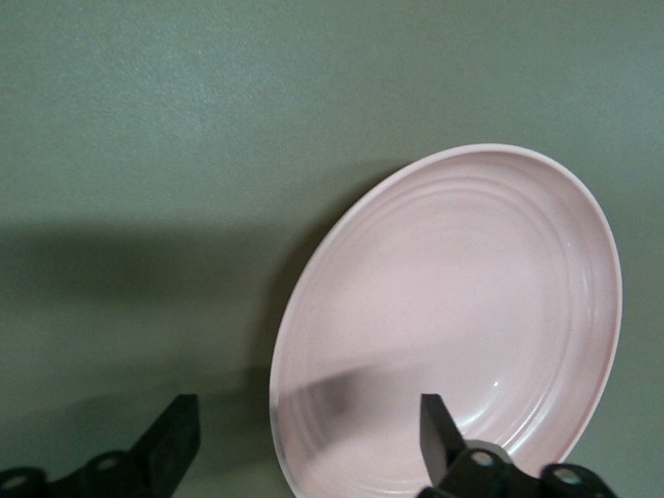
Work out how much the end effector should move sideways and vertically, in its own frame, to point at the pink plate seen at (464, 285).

right 7.5 centimeters and up 4.3 centimeters

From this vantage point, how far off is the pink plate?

20.1 centimeters

